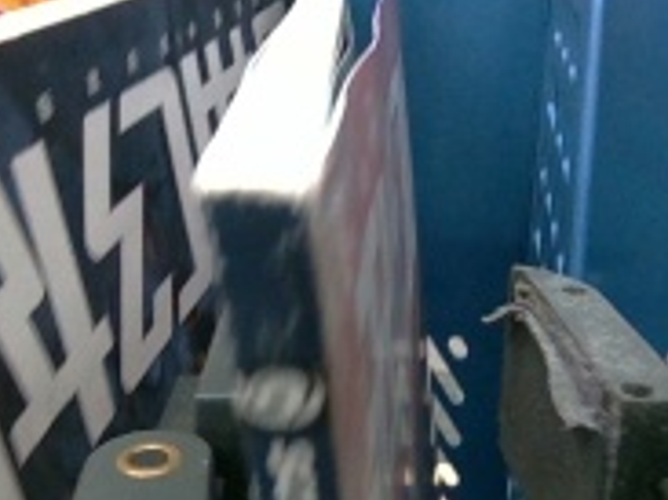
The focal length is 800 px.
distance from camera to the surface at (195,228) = 5.7 in.
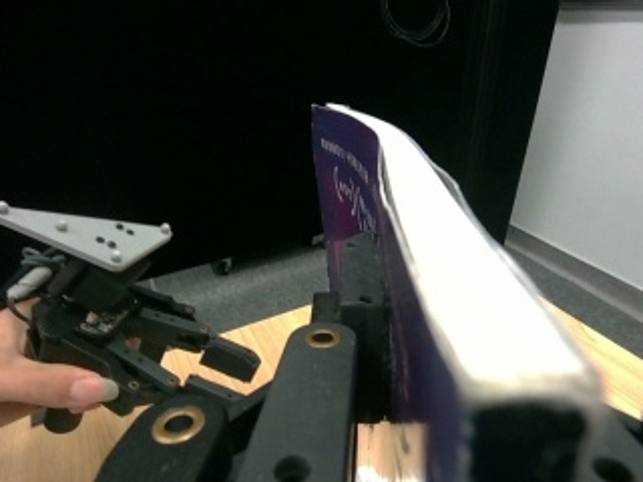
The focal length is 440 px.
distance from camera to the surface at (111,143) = 46.3 in.
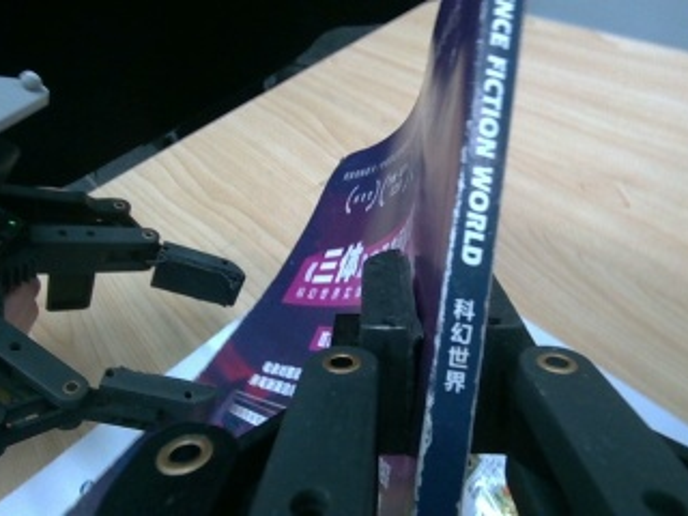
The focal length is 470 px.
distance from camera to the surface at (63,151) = 48.8 in.
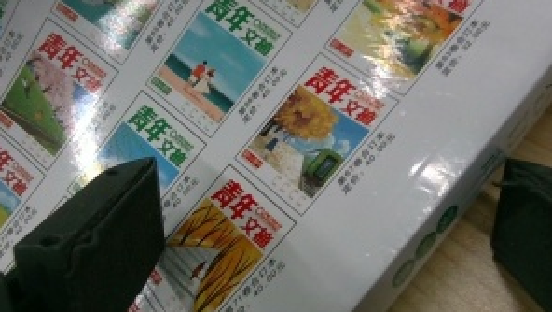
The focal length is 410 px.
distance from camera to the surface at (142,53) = 5.0 in.
